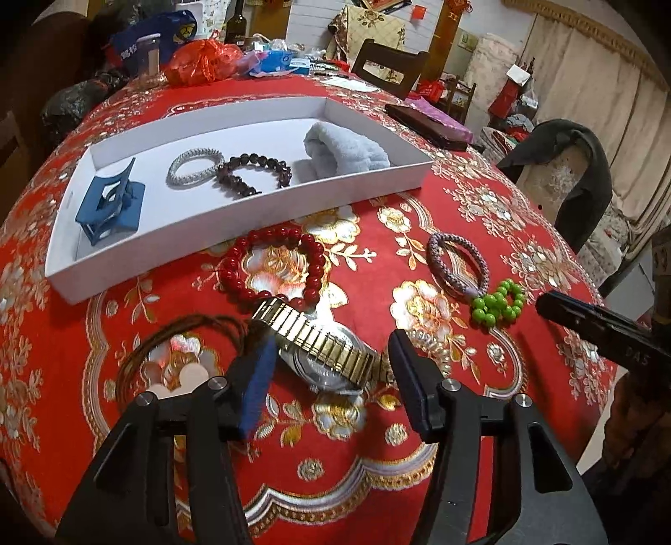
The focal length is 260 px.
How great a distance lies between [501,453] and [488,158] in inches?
113.80

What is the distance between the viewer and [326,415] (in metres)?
0.109

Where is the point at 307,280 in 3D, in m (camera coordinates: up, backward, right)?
(-0.004, -0.152, -0.014)

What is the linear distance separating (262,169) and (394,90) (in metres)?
0.717

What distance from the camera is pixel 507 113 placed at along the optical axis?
214.7 cm

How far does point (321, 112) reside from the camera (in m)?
0.330

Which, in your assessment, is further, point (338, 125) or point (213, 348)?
point (338, 125)

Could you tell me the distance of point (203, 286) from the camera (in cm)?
13.9

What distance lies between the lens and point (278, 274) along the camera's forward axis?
0.505ft

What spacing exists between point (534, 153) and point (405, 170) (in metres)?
1.228

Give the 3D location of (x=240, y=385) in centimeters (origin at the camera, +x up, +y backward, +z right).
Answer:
(-3.7, -7.6, -3.0)

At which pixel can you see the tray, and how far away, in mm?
(258,211), 156 mm

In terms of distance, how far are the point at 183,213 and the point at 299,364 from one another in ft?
0.468

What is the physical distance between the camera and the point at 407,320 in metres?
0.150

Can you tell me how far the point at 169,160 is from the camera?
21.2 centimetres

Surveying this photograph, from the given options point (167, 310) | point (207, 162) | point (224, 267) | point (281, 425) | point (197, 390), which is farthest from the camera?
point (207, 162)

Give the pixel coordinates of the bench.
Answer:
[559, 178]

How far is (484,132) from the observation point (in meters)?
2.118

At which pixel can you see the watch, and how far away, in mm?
(323, 348), 114 mm
